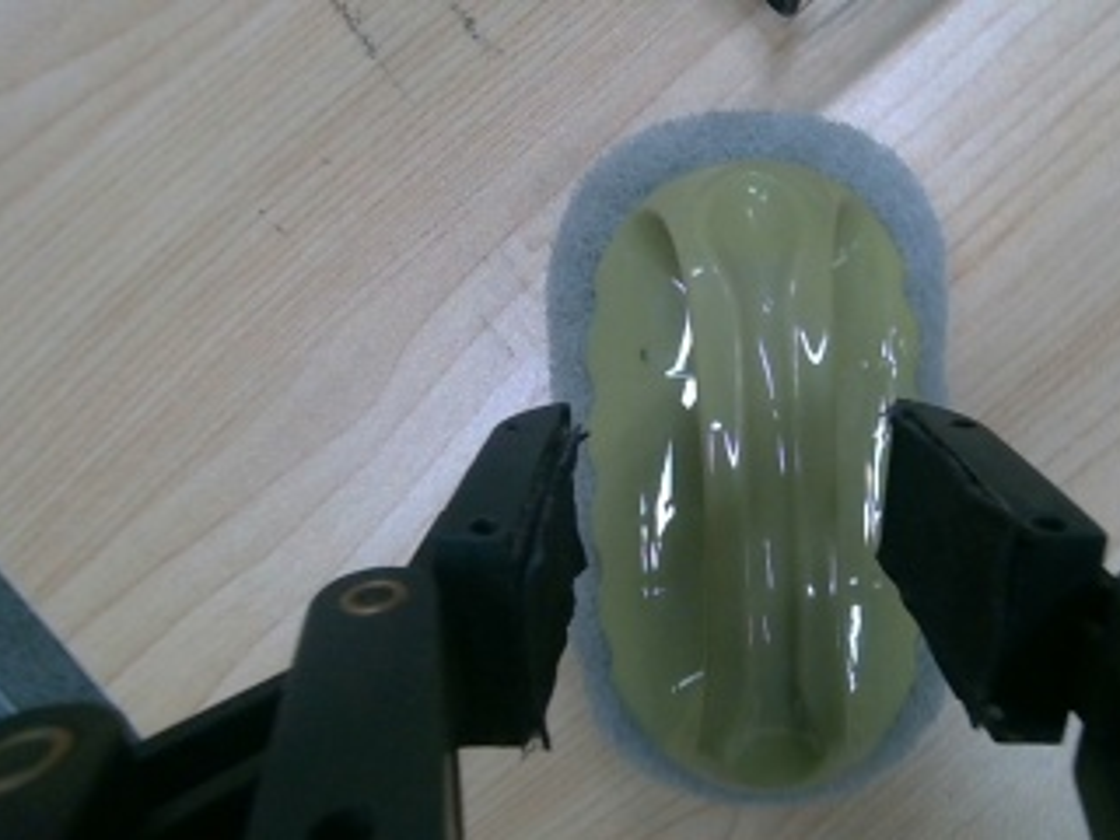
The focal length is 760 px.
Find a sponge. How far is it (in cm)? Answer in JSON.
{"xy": [750, 288], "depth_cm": 12.7}
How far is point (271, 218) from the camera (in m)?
0.17
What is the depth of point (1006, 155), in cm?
16.4
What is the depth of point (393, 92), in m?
0.17
